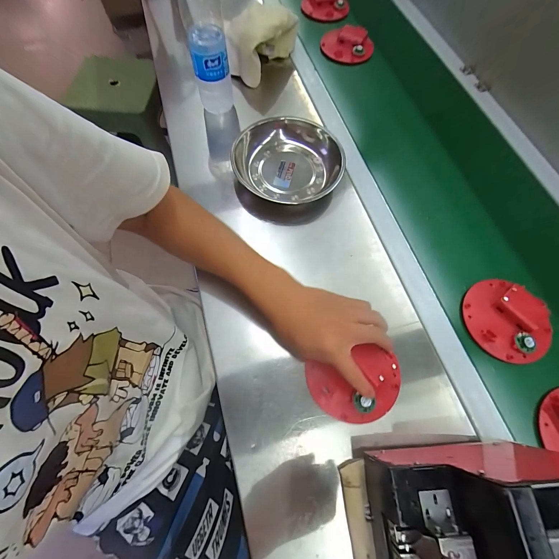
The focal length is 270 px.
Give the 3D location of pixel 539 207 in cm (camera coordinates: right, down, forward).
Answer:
(68.4, -18.8, 71.9)

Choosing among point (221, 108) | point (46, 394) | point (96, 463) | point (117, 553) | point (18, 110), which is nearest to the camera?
point (18, 110)

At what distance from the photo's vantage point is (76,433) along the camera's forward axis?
25.7 cm

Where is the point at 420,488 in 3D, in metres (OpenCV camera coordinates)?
(0.127, 0.188, 0.246)

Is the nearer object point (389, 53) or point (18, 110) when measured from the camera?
point (18, 110)

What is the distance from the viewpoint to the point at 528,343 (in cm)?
37.7

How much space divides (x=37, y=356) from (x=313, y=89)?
0.713m

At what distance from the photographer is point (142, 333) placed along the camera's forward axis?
33.9 cm

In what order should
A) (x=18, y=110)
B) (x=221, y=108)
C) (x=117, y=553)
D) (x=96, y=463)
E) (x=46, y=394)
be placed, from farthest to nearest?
(x=221, y=108), (x=117, y=553), (x=96, y=463), (x=46, y=394), (x=18, y=110)

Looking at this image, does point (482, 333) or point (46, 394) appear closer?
point (46, 394)

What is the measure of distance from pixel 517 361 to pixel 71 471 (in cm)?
54.8

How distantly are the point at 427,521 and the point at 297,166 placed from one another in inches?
19.74

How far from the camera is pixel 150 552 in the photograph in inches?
15.25

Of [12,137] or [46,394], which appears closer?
[12,137]

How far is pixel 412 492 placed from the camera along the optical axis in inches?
9.63

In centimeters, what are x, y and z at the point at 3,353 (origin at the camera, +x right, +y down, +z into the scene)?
(-18.2, 4.9, 18.0)

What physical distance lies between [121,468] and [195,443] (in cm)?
14.2

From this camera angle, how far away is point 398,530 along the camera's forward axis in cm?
24.7

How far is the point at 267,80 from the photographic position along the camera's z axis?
25.45 inches

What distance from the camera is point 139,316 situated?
1.065ft

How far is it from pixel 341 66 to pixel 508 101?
0.445 meters

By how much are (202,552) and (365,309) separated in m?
0.434

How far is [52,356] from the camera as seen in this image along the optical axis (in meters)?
0.214
